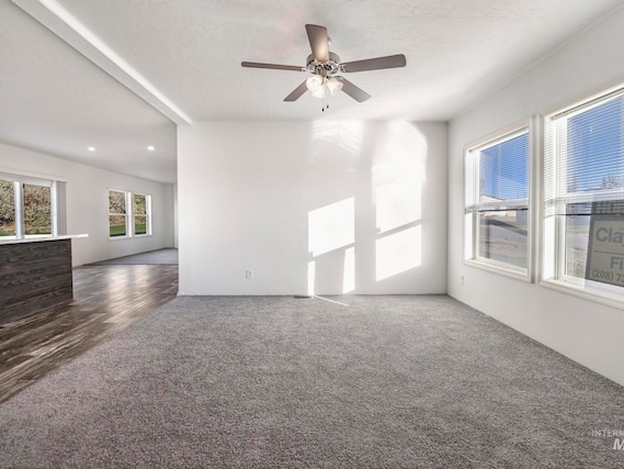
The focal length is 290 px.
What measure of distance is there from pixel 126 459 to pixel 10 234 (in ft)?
22.7

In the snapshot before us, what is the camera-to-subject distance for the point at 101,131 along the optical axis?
4802 mm

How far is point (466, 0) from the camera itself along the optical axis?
1944 mm

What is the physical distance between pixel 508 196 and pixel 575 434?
7.98ft

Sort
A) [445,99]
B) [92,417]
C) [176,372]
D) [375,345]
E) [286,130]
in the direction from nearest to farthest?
[92,417]
[176,372]
[375,345]
[445,99]
[286,130]

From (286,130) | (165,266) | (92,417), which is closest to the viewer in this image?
(92,417)

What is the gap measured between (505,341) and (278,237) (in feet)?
10.0

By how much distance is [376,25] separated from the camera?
221cm

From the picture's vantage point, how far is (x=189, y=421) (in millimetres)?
1650

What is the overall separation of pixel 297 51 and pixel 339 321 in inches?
109

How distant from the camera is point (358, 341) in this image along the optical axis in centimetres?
273

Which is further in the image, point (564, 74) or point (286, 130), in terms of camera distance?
point (286, 130)

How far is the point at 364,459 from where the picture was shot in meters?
1.37

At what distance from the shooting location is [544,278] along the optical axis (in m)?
2.61

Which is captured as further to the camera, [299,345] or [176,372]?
[299,345]

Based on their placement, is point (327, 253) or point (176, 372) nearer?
point (176, 372)

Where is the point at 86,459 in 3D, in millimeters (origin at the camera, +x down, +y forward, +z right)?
(1073, 1398, -1073)

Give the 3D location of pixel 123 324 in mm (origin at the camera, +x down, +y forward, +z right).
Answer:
(995, 3228, -2076)

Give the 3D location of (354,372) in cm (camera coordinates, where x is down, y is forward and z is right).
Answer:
(105, 215, 33)

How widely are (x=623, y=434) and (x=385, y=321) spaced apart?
196 cm

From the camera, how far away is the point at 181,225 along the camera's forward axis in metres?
4.41

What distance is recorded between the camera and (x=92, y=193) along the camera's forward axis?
7.56 metres

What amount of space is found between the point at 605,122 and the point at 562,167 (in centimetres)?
45
